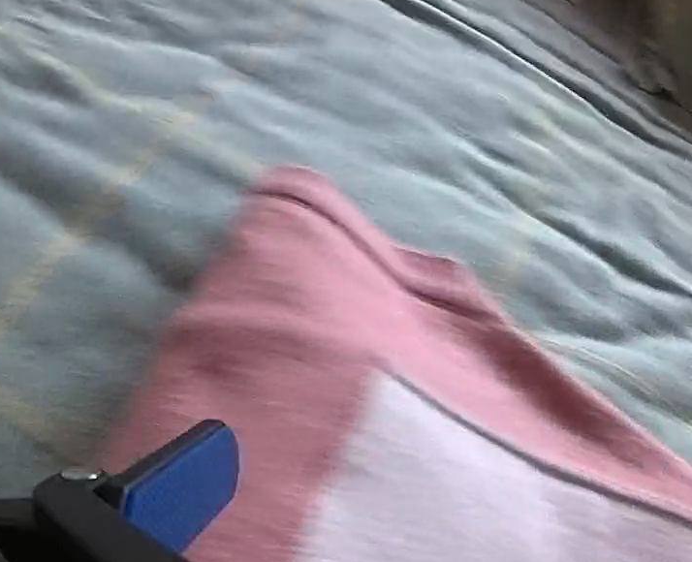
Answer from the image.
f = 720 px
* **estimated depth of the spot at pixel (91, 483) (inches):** 4
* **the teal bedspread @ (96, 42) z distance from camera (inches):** 13
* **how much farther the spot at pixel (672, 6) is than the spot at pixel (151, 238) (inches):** 9
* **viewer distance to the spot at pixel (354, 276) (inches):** 10
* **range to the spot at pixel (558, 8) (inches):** 20
